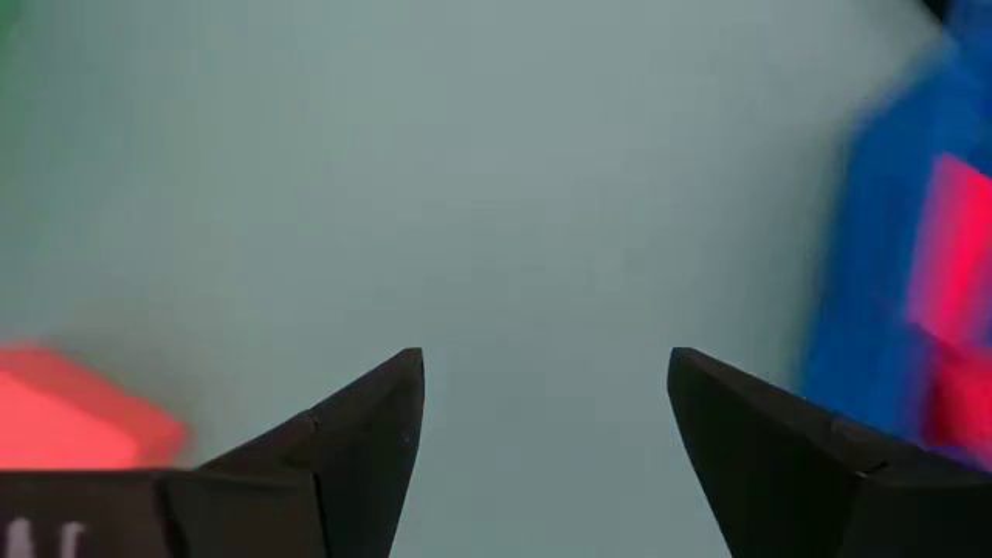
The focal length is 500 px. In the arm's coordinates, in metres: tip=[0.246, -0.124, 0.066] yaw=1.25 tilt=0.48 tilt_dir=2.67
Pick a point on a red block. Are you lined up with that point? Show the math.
Red block: at (62, 416)
Spot straight below the gripper: (511, 354)
Offset right in the image ≈ -0.133 m
Offset up in the image ≈ -0.017 m
Image right, in the arm's axes = (cos(yaw), sin(yaw)) = (cos(1.25), sin(1.25)) = (0.315, 0.949)
Image up, in the arm's axes = (-sin(yaw), cos(yaw)) = (-0.949, 0.315)
Move = offset right · image right + offset up · image up = -0.133 · (0.315, 0.949) + (-0.017) · (-0.949, 0.315) = (-0.026, -0.132) m
Target = tip + move = (0.246, -0.124) + (-0.026, -0.132) = (0.220, -0.256) m
Length of the move = √((-0.026)² + (-0.132)²) = 0.135 m
Lined up (within 0.02 m)? 0.135 ≥ 0.02, so no
